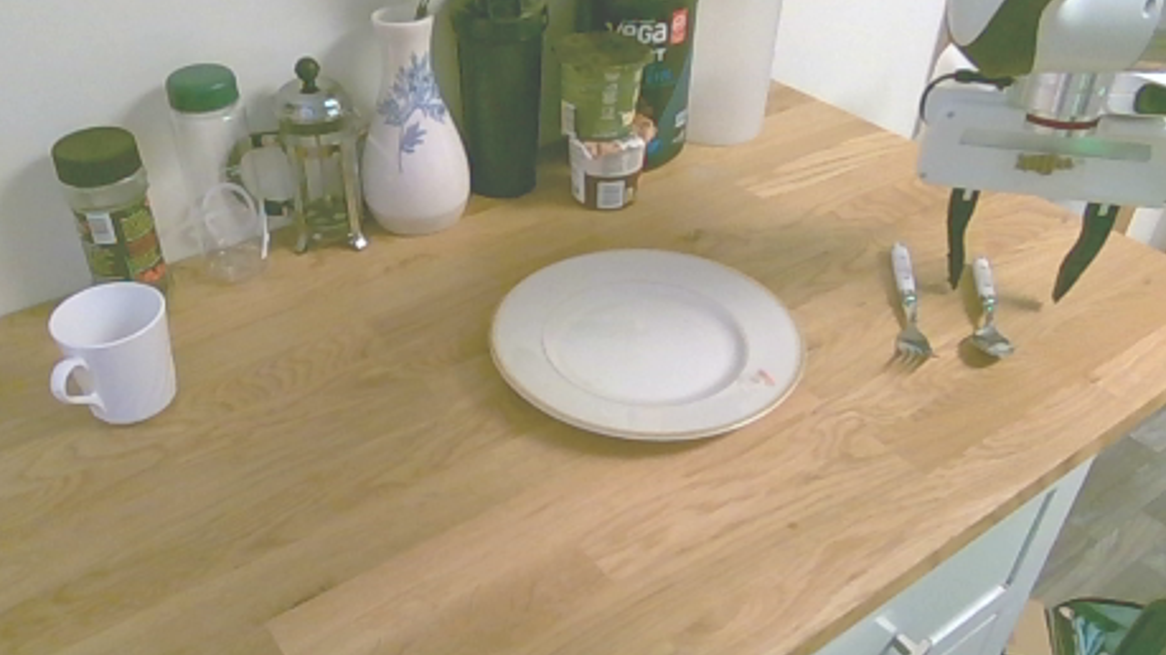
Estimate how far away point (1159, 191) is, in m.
0.794
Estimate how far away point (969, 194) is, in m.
0.851
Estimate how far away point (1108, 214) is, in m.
0.822
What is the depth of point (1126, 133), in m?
0.780
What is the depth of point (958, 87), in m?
0.818
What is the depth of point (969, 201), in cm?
85.4
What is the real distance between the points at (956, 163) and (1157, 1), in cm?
21.6
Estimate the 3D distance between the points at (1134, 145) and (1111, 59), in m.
0.159
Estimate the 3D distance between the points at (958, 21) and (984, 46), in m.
0.027
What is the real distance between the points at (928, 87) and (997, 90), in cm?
5.2
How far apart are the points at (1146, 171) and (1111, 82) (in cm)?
9.1
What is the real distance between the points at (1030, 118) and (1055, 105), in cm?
2.9
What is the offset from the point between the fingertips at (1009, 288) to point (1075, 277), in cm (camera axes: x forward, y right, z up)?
-3.4, 3.9, 0.7
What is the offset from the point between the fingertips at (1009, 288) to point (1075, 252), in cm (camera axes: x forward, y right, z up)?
-4.5, 3.3, 2.8
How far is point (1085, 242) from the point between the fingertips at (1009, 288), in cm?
7.3
